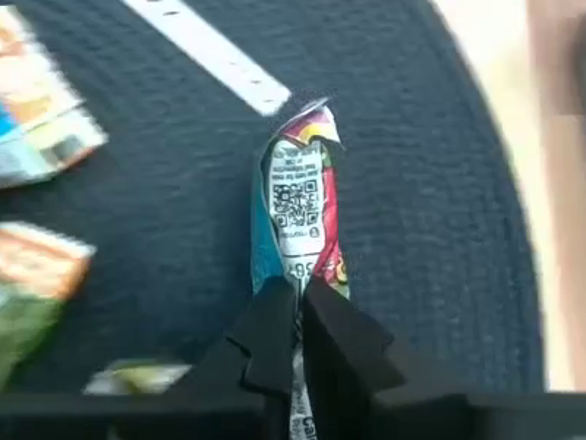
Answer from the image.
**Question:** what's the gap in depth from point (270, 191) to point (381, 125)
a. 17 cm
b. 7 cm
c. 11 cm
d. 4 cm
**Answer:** d

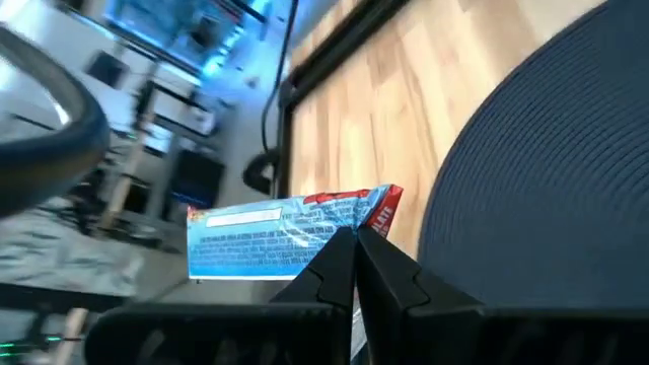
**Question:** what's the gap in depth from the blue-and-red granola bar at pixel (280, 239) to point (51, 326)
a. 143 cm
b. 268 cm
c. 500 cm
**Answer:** b

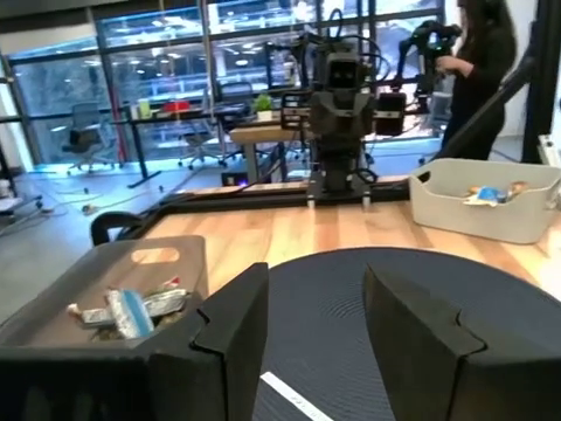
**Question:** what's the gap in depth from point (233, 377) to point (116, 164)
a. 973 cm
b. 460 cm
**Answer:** b

